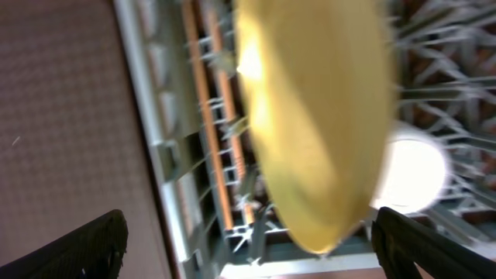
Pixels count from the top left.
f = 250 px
Find the left/right offset of the cup at 415,174 relative to the tips of the gripper. Measure in centimetres. No need to be exact. Answer in a sentence.
=> The TCP must translate sideways to align with the cup at 415,174, by 11 centimetres to the right.
How far forward until the jaws are level with the cup at 415,174, in centimetres? No need to be exact. Answer in a sentence.
=> Counting only the direction the gripper points, the cup at 415,174 is ahead of the jaw tips by 6 centimetres.
